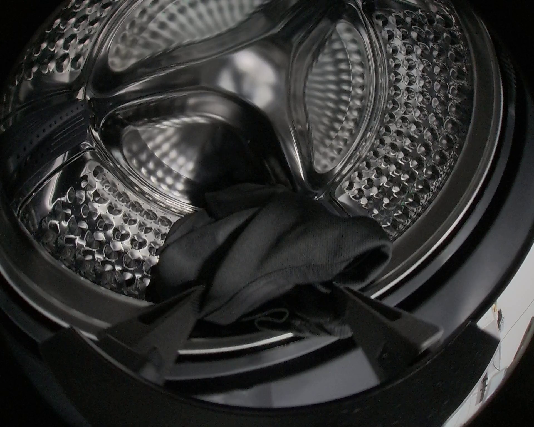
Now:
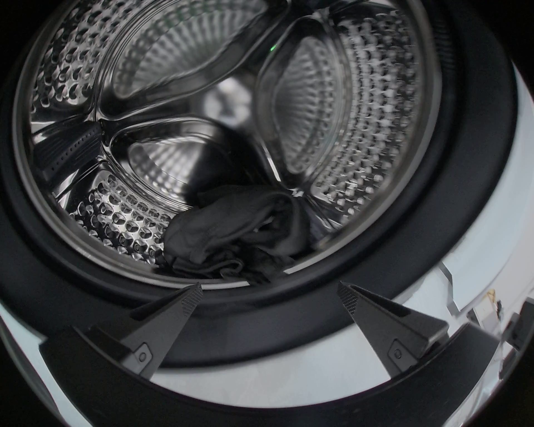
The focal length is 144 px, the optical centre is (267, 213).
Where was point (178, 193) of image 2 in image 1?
[181, 191]
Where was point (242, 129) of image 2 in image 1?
[265, 114]
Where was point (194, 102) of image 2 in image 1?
[208, 73]
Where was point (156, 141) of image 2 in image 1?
[156, 123]
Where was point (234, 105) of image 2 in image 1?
[259, 82]
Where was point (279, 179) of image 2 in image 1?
[304, 179]
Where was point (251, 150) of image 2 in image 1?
[275, 140]
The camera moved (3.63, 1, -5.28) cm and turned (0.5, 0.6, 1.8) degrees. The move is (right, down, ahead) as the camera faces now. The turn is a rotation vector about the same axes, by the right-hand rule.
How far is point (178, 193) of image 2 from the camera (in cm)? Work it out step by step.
Match in image 1: (181, 191)
Lens distortion: too large to triangulate
Depth ≈ 28.3 cm
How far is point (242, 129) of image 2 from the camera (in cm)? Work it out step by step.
Match in image 1: (265, 114)
Lens distortion: too large to triangulate
Depth ≈ 22.6 cm
